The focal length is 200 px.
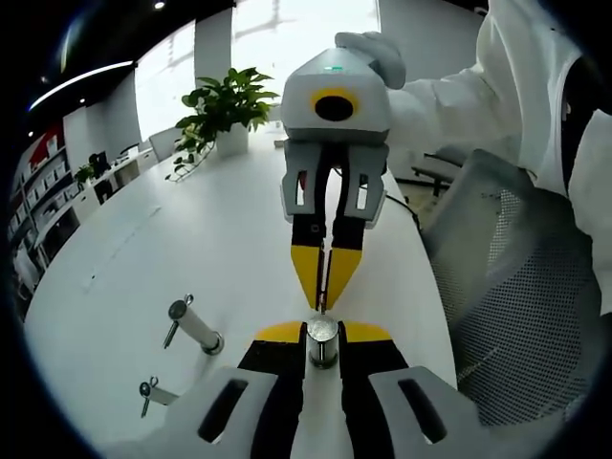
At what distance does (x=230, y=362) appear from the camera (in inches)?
5.69

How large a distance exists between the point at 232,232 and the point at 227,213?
69 millimetres

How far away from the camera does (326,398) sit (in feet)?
0.403

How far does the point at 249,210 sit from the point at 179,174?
0.488 m

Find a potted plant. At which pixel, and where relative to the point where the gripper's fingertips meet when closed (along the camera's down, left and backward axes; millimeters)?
(224, 99), offset (-545, 350, -446)

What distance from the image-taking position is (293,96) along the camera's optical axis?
99mm

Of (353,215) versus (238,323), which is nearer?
(353,215)

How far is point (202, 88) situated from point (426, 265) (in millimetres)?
838

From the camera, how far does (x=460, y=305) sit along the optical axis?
193mm

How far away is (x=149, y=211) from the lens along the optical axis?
0.383m

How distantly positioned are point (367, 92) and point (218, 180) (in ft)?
1.658

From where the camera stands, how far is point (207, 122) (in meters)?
0.566

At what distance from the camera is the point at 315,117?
11.1 centimetres

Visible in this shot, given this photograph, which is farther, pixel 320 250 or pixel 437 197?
pixel 437 197

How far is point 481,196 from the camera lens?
195 millimetres

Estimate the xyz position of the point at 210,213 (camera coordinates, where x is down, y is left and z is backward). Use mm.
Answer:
(-37, 210, -351)

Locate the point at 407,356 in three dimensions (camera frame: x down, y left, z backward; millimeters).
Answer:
(113, -81, -147)

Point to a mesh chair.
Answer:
[515, 316]
